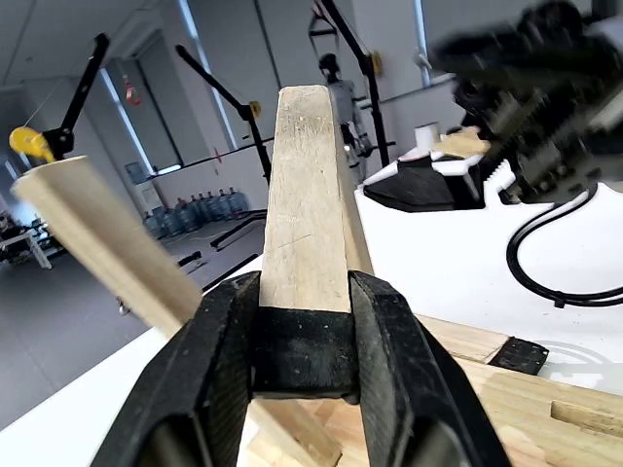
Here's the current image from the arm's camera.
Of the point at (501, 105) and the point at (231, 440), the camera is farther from the point at (501, 105).
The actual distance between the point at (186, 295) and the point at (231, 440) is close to 8.3 cm.
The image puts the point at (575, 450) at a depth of 15.9 cm.
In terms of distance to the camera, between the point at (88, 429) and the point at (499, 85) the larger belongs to the point at (88, 429).
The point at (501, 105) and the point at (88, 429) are 46.1 cm apart.
